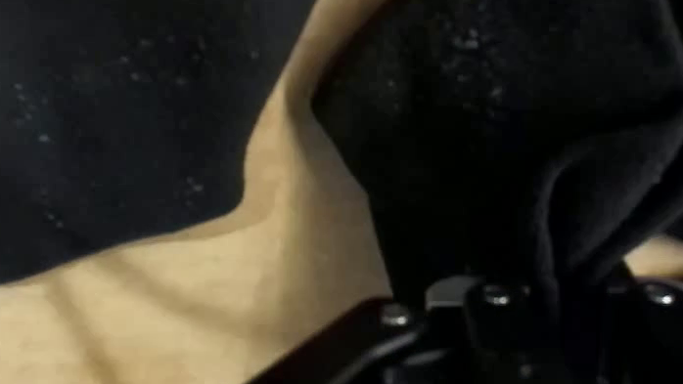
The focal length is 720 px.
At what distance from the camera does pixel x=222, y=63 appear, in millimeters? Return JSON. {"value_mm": 146}
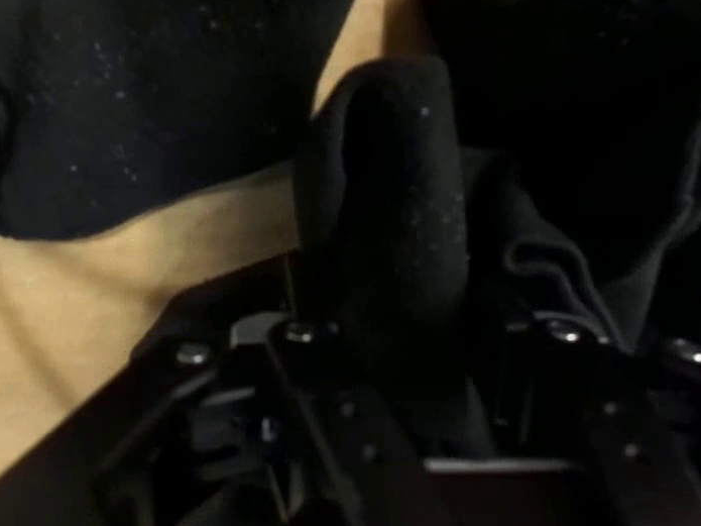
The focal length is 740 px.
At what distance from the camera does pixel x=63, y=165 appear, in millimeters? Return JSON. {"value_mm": 162}
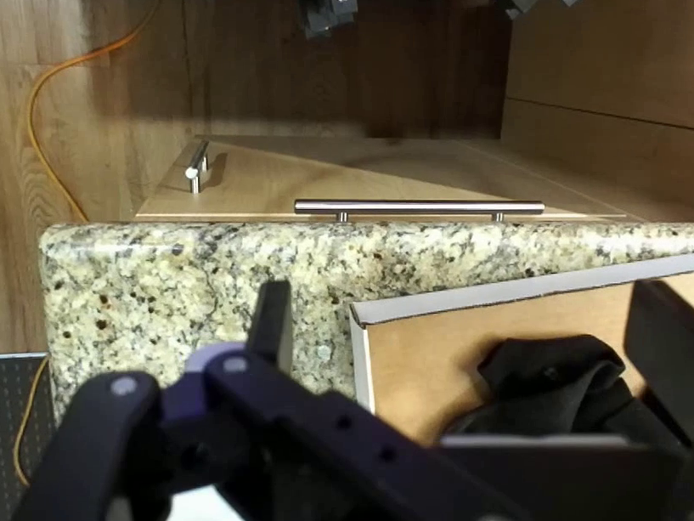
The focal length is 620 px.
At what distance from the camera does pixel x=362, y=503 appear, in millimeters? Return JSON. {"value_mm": 80}
